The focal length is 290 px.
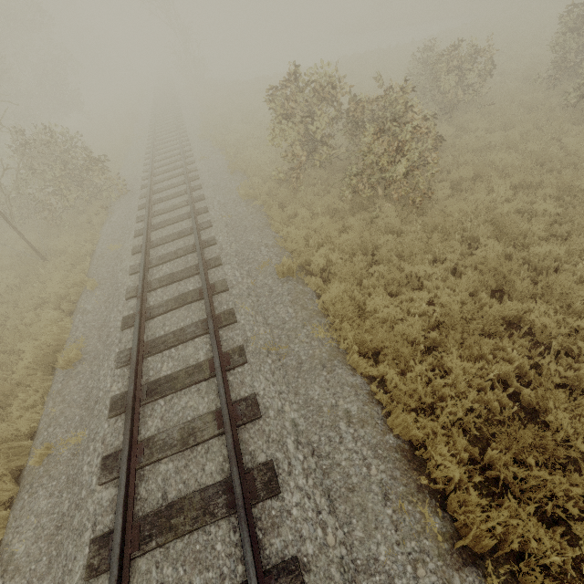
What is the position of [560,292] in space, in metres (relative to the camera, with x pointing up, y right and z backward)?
(-0.01, 5.00, -5.44)

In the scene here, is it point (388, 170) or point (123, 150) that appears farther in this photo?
point (123, 150)

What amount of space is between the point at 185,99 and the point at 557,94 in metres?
26.9

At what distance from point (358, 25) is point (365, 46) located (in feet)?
46.3

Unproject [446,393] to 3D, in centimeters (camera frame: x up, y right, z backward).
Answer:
(-157, 238, -450)

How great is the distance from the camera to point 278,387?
482 centimetres

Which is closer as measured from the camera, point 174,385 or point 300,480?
point 300,480

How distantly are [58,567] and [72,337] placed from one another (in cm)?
458

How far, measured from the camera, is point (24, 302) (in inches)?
343

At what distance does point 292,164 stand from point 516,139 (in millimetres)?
7537

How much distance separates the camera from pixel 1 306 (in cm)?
852

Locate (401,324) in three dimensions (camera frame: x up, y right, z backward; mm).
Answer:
(-605, 2053, -5453)

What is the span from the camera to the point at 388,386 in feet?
16.0

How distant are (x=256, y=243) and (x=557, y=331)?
655 centimetres

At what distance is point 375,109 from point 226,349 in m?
8.68

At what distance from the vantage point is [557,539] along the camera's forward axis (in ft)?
10.8

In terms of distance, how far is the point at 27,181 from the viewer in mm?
10883

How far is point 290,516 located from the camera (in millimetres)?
3543

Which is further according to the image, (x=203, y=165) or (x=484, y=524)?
(x=203, y=165)

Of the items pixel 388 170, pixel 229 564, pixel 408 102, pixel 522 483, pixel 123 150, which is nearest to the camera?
pixel 229 564

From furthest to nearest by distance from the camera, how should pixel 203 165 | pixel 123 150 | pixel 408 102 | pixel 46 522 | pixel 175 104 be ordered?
1. pixel 175 104
2. pixel 123 150
3. pixel 203 165
4. pixel 408 102
5. pixel 46 522

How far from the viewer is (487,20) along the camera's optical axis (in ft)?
77.9
